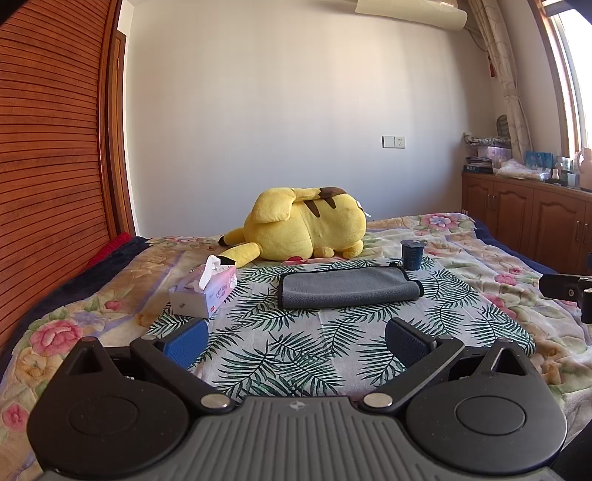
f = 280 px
Operator: Splitting the image down the middle and listing items per half, on which half's list, left or right, does the dark blue cup not appear?
(1) left
(2) right
Robot: 1
Operator: In photo terms, if a rope tied to the tissue box near (205, 292) is pulled leftwards, does the tissue box near (205, 292) move away from the centre or toward the centre?
(1) toward the centre
(2) away from the centre
Robot: 2
Operator: If you stood in front of the camera facing into its lens, which hand would be on the side of the dark blue cup: left or right?
(1) left
(2) right
Robot: 1
